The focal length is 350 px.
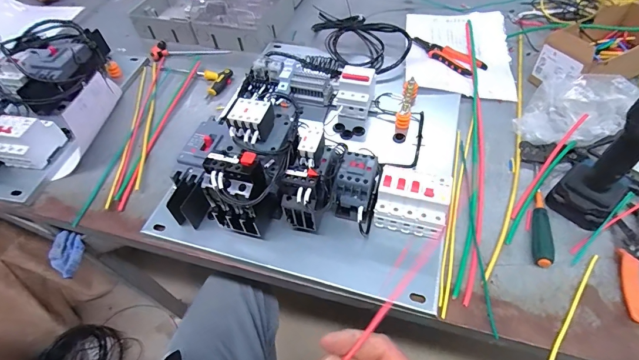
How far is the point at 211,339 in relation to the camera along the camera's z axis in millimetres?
551

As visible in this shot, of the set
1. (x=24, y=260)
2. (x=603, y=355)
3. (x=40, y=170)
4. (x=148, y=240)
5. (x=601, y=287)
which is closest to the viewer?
(x=603, y=355)

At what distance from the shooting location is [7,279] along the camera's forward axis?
85.7cm

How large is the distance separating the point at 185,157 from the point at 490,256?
0.448 meters

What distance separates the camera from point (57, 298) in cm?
102.3

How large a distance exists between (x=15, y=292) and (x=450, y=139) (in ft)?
3.535

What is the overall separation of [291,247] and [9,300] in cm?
84.4

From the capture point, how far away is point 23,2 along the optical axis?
0.952 meters

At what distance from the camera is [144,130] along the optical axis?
0.657 m

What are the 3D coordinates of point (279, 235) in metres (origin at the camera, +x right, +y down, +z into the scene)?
(-0.057, 0.079, 0.506)

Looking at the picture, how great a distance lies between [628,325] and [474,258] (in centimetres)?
17.8

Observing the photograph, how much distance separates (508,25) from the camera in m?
0.800

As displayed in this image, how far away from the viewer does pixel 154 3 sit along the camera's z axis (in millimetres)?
895

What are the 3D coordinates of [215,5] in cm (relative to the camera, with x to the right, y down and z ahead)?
(-23.1, -39.0, 78.2)

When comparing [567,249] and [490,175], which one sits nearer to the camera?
[567,249]

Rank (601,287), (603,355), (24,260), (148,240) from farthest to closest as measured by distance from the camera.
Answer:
(24,260), (148,240), (601,287), (603,355)

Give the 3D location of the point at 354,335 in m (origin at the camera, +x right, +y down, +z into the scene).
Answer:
(0.027, 0.119, 0.268)

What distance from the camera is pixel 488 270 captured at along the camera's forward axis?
0.460 m

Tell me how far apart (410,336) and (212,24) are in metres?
0.920

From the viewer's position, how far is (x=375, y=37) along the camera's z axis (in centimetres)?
74.9

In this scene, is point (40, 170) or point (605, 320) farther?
point (40, 170)

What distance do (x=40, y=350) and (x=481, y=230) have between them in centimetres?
117.7

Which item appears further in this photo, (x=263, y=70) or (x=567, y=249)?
(x=263, y=70)
